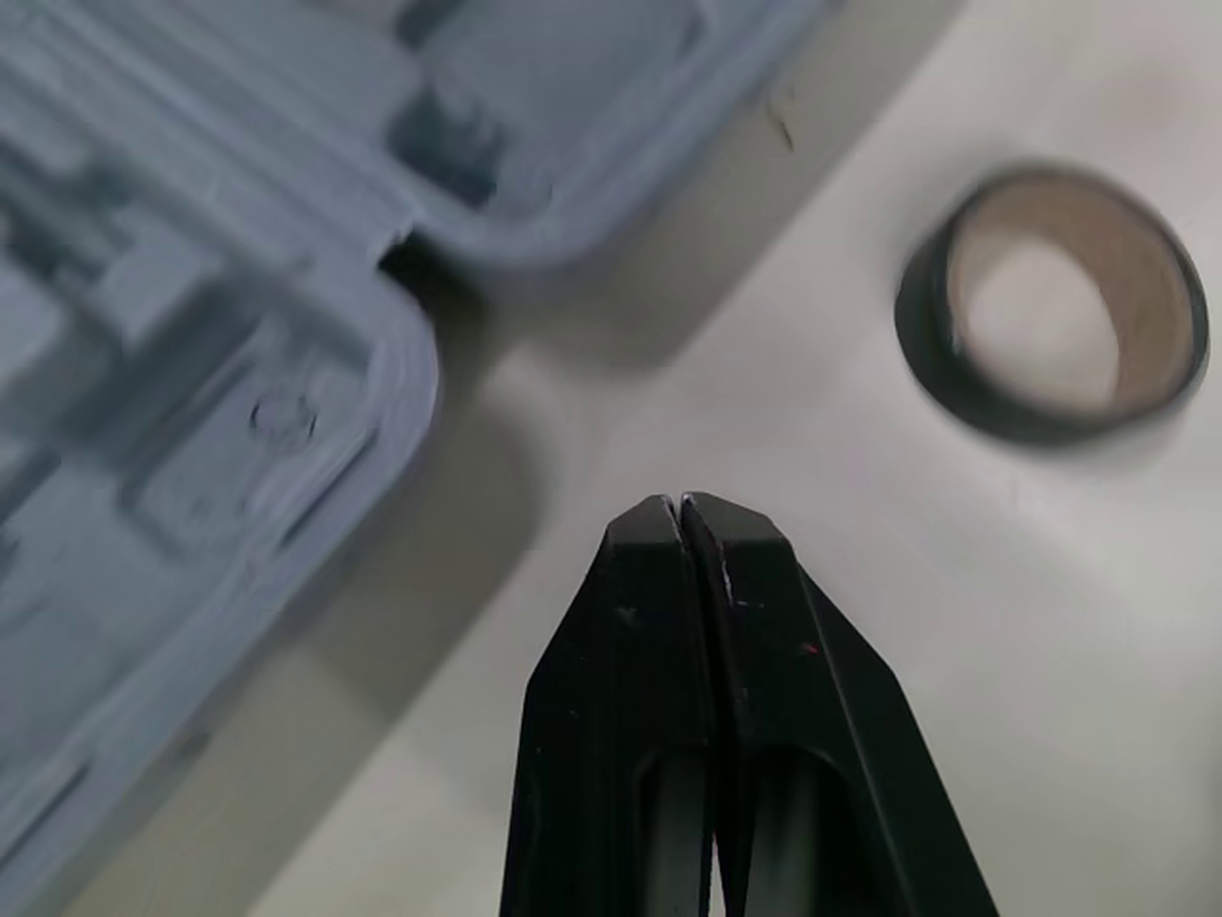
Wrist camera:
More than 20 mm wide: is that true of the tape roll?
yes
I want to know how far the tape roll is from the camera.
about 111 mm
